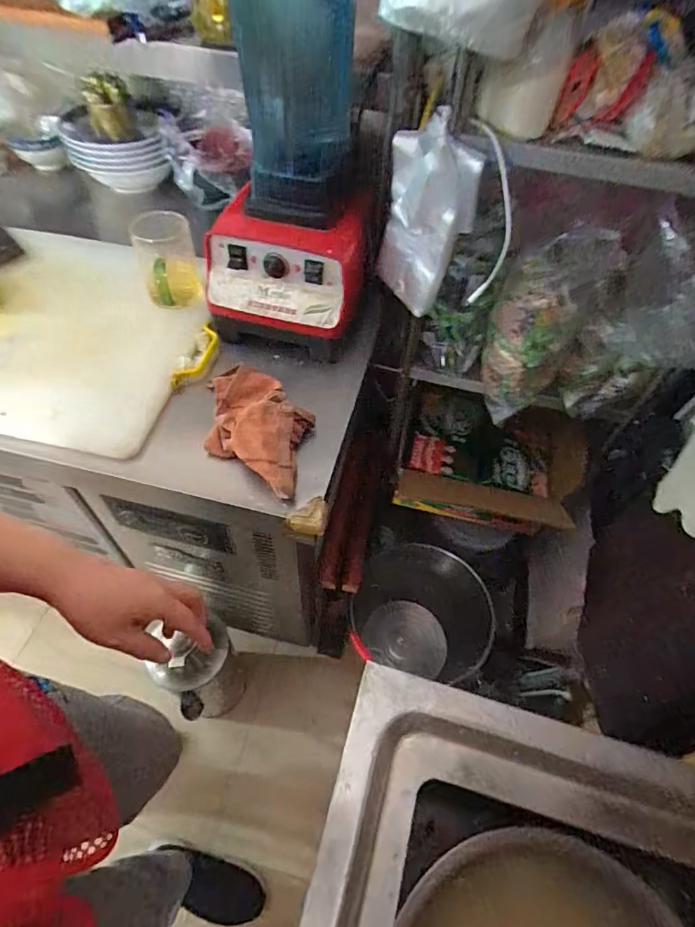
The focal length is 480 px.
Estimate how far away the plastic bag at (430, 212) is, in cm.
59.9
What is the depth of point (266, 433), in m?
0.59
